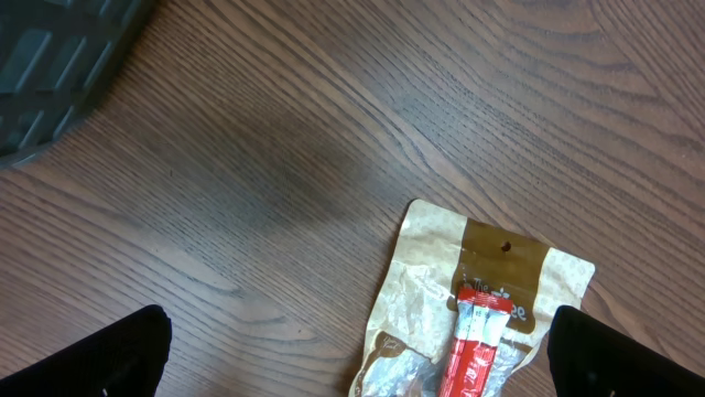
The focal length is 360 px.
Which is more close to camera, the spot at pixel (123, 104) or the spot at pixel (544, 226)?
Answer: The spot at pixel (123, 104)
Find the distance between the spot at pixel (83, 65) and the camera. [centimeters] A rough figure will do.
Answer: 17 cm
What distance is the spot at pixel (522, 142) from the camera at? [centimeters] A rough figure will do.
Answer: 24 cm
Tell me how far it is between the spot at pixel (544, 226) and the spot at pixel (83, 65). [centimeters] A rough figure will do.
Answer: 30 cm
